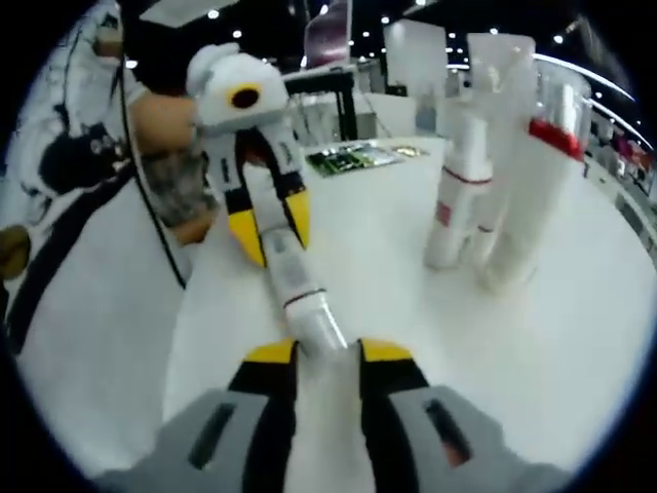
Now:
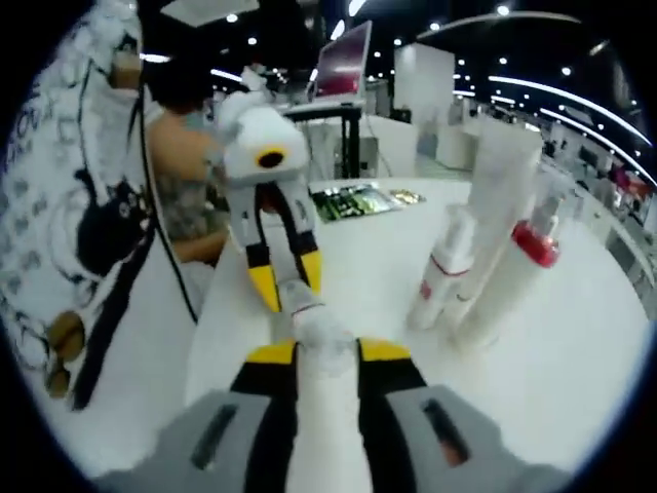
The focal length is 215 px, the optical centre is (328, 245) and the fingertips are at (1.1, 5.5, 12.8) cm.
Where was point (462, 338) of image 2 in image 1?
[493, 276]
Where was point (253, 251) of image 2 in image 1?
[232, 197]
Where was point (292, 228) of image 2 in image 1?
[277, 172]
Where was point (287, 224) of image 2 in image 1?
[273, 170]
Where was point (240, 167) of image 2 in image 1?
[214, 112]
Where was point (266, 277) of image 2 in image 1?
[247, 224]
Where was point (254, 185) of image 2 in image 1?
[233, 132]
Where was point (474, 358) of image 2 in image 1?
[512, 298]
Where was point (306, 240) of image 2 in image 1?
[292, 181]
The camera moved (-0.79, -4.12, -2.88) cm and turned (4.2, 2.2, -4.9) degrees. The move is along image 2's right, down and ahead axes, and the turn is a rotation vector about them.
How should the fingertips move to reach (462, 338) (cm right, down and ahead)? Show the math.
Match in image 1: (493, 276)
Lens distortion: too large to triangulate
Estimated depth ≈ 15.3 cm
Right of the camera ≈ 12.1 cm
Down from the camera ≈ 8.4 cm
Offset = (right, down, depth) - fingertips = (12.1, 8.4, 15.3) - (1.1, 5.5, 12.8) = (11.0, 2.9, 2.5) cm
Between the fingers? no
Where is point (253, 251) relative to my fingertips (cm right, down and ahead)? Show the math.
Match in image 1: (232, 197)
Lens distortion: too large to triangulate
Estimated depth ≈ 19.3 cm
Right of the camera ≈ -7.1 cm
Down from the camera ≈ 0.5 cm
Offset = (right, down, depth) - fingertips = (-7.1, 0.5, 19.3) - (1.1, 5.5, 12.8) = (-8.2, -5.0, 6.5) cm
Between the fingers? no
